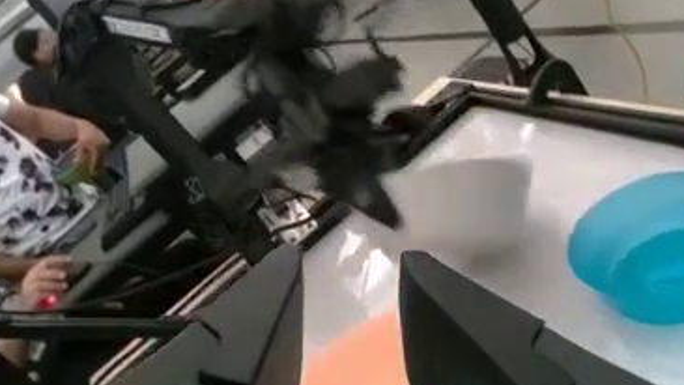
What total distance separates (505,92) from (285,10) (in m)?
0.39

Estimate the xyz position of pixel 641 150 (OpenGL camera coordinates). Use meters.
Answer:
(0.266, 0.038, -0.555)

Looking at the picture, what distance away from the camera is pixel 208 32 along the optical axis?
53.5 centimetres

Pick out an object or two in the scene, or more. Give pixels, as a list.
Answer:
- table (554, 326)

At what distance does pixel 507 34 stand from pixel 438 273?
8.743 ft

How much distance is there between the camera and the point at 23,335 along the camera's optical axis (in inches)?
28.72

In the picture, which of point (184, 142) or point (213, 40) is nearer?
point (213, 40)

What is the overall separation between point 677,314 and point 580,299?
0.07m

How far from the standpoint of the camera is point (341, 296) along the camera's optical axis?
66.4cm

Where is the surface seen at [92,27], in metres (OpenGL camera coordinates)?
(-0.298, 0.197, -0.687)

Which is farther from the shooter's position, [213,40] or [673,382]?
[213,40]

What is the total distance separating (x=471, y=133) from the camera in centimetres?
77.2

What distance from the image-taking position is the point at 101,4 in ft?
2.07

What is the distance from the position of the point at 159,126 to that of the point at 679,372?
0.61 metres

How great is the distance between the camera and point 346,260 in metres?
0.71

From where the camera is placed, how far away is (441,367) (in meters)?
0.08

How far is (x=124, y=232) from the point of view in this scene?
1.12 meters
